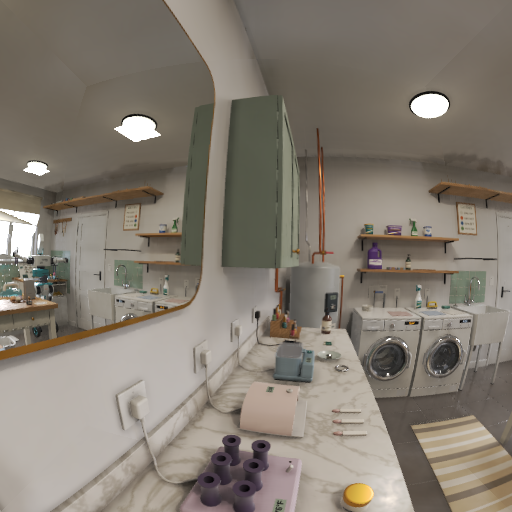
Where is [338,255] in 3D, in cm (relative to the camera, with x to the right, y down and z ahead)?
(92.0, -0.6, 269.5)

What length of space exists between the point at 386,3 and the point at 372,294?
8.636ft

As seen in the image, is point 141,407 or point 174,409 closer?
point 141,407

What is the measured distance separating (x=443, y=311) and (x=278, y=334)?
1.906 metres

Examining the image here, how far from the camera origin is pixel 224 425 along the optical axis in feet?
1.917

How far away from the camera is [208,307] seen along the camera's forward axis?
30.39 inches

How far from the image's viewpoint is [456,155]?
6.791ft

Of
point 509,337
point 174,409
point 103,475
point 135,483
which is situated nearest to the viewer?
point 103,475

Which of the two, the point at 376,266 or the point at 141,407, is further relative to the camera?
the point at 376,266

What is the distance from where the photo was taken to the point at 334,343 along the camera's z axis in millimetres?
1349

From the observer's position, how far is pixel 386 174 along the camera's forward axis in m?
2.578

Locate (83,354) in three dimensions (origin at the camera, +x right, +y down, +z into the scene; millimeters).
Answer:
(-263, 150, 299)

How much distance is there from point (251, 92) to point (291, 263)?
954 millimetres

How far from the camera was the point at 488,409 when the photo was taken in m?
1.280

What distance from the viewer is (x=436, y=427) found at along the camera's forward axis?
132.2cm

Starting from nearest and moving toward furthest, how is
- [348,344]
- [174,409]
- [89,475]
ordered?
[89,475] < [174,409] < [348,344]

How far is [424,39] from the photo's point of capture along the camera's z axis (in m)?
0.806

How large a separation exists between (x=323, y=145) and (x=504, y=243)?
2.761 m

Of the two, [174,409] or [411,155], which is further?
[411,155]

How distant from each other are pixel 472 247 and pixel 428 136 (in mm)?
1501

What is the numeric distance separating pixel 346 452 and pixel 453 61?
79.70 inches

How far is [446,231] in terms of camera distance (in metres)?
2.381

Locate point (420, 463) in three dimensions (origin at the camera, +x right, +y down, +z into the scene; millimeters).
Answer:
(1095, 1381, 998)
